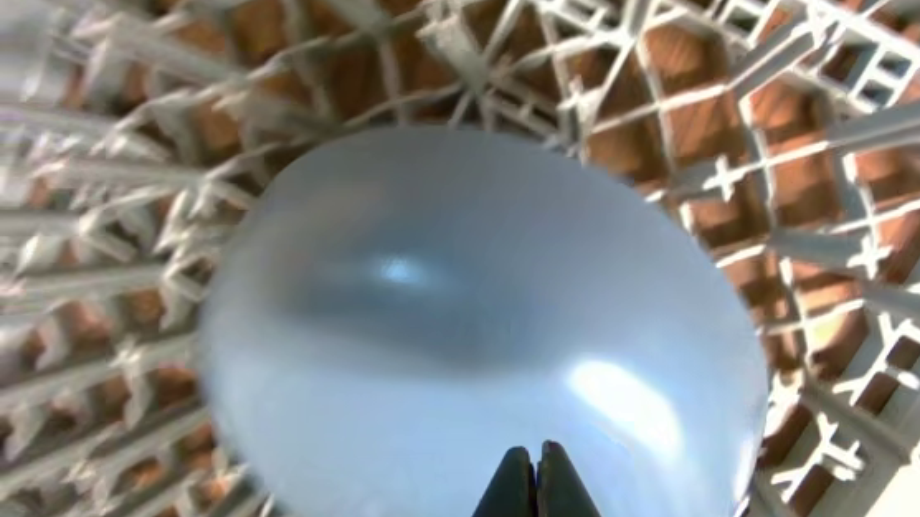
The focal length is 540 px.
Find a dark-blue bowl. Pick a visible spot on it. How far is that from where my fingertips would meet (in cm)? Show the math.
Where the fingertips would meet: at (522, 490), depth ~ 9.5 cm
Dark-blue bowl: at (481, 331), depth ~ 13.5 cm
Ahead = object depth - fingertip depth = 13.5 - 9.5 = 4.0 cm
Right of the fingertips ~ -1.0 cm
Down from the fingertips ~ -2.5 cm
Straight-line distance = sqrt(ahead**2 + right**2 + down**2) = sqrt(4.0**2 + (-1.0)**2 + (-2.5)**2) = 4.8 cm
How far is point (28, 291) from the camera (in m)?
0.210
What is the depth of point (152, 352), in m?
0.208
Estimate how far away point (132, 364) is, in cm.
20.2
